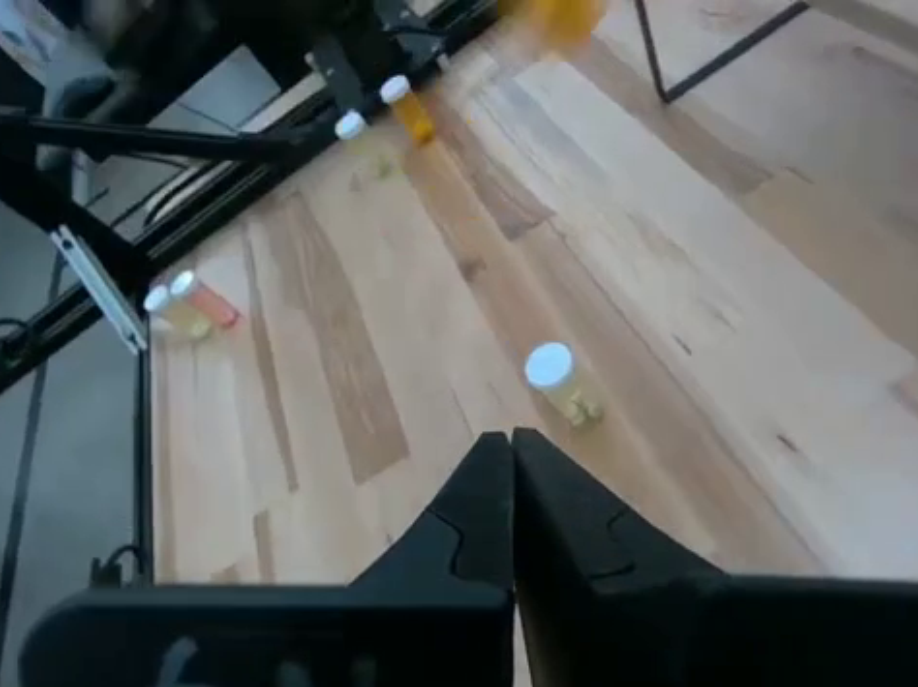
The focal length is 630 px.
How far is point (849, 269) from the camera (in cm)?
34.1
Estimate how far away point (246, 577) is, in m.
0.435
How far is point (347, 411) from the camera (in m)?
0.470
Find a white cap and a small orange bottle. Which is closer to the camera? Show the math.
White cap: at (549, 364), depth ≈ 33.0 cm
Small orange bottle: at (399, 95), depth ≈ 55.9 cm
Comparison: 33.0 < 55.9
Closer: white cap
